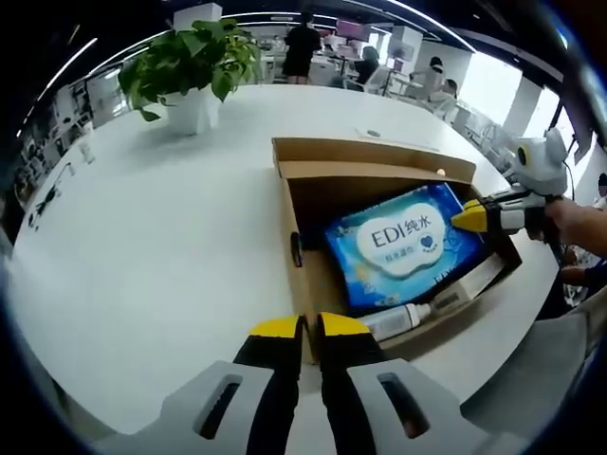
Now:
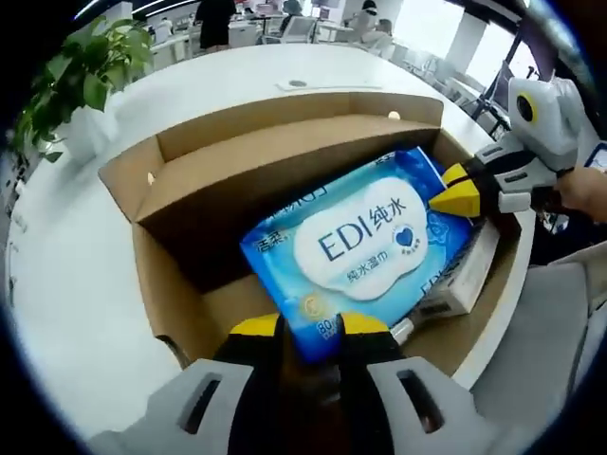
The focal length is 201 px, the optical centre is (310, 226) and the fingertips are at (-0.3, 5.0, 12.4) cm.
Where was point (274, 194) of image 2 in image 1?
[349, 203]
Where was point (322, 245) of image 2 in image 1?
[373, 237]
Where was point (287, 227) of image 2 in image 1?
[354, 224]
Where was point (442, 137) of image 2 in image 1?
[470, 190]
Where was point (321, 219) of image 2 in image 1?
[375, 222]
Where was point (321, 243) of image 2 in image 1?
[373, 235]
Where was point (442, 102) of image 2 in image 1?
[476, 166]
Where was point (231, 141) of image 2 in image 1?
[326, 162]
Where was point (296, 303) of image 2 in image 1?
[352, 268]
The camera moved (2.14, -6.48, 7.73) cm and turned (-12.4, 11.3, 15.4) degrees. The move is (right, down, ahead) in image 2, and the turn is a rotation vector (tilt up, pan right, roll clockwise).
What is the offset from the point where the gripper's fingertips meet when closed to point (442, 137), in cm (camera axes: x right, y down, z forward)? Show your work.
Match in image 1: (470, 190)
Lens distortion: too large to triangulate
Estimated depth ≈ 17.8 cm
Right of the camera ≈ 15.2 cm
Down from the camera ≈ -10.1 cm
From the fingertips = (right, down, depth) - fingertips = (15.2, -10.1, 17.8) - (-0.3, 5.0, 12.4) = (15.5, -15.1, 5.4) cm
Between the fingers? no
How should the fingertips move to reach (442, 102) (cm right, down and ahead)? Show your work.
Match in image 1: (476, 166)
Lens distortion: too large to triangulate
Estimated depth ≈ 16.8 cm
Right of the camera ≈ 15.8 cm
Down from the camera ≈ -14.8 cm
From the fingertips = (right, down, depth) - fingertips = (15.8, -14.8, 16.8) - (-0.3, 5.0, 12.4) = (16.1, -19.8, 4.4) cm
Between the fingers? no
